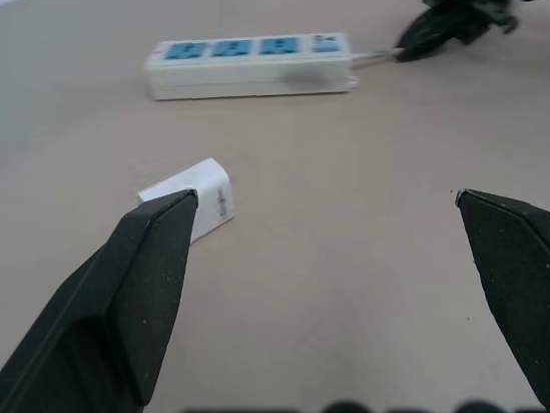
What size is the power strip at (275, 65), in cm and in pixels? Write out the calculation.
True size ~ 16.2 cm
Endpoints: (146, 71), (352, 62)
Size in the image = sqrt((352 - 146)**2 + (71 - 62)**2) = 206 px
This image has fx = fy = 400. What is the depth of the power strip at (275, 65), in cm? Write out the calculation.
Depth = focal length * true size / size in the image = 400 * 16.2 / 206 = 31.5 cm
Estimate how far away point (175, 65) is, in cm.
31.0
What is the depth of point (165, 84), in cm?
31.7
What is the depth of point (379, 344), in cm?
16.7
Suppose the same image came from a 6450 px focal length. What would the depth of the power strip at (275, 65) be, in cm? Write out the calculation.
Depth = focal length * true size / size in the image = 6450 * 16.2 / 206 = 507.2 cm
